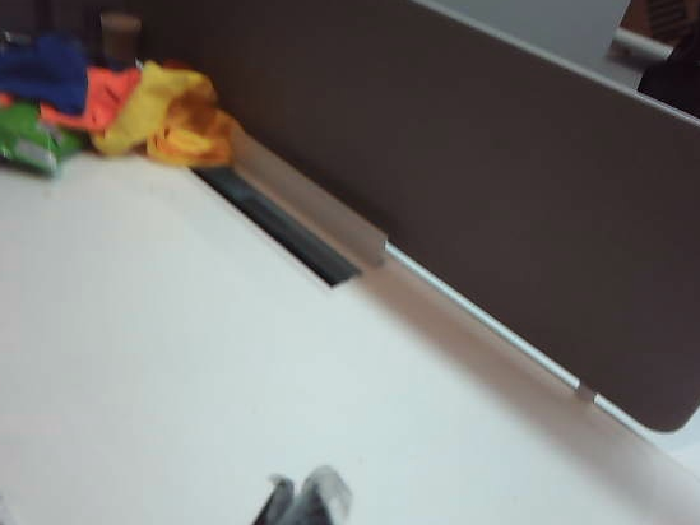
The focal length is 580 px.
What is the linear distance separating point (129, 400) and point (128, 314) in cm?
12.7

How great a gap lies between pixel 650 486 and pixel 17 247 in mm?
780

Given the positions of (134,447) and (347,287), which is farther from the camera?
(347,287)

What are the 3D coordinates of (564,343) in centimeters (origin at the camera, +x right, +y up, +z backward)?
(26.4, -10.0, -71.6)

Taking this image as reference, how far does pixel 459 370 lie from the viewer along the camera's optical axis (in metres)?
0.716

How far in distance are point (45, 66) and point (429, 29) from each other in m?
0.581

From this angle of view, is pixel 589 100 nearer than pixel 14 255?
Yes

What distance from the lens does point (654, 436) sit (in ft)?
2.294

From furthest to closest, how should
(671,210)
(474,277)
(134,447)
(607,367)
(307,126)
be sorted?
(307,126) → (474,277) → (607,367) → (671,210) → (134,447)

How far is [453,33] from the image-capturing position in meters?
0.685

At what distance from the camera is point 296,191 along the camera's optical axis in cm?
92.5

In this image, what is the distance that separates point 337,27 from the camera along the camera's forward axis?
80.1 cm

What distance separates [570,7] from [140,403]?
219.3 centimetres

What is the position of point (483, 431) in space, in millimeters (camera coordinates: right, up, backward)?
(148, -187, -642)

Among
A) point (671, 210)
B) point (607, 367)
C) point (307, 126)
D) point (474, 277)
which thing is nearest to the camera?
point (671, 210)

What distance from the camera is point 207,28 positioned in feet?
3.268

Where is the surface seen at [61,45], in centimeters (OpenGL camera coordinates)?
(-44.5, 33.6, -90.2)

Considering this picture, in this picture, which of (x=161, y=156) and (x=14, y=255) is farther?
(x=161, y=156)

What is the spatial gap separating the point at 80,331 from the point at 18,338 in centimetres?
5.8

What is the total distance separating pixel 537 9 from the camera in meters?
2.116

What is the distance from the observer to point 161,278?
2.377 feet

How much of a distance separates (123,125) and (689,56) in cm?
144.2

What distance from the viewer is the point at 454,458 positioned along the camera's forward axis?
1.978 feet
